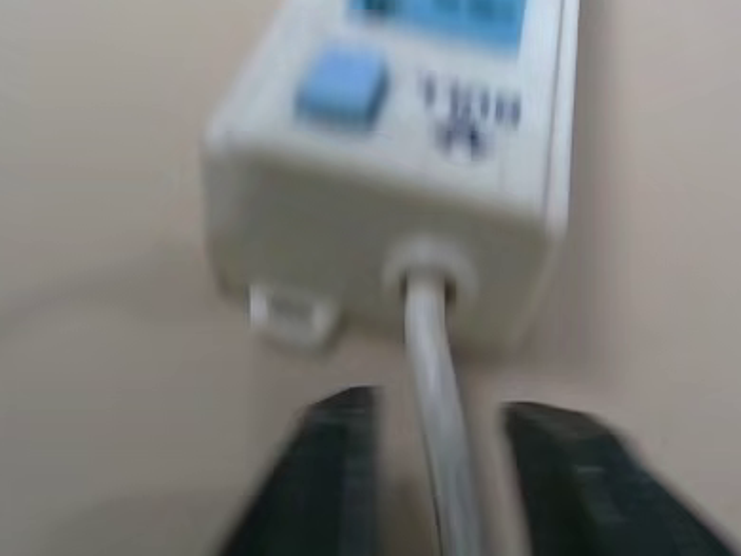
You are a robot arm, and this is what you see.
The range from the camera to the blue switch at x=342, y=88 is 11 centimetres.
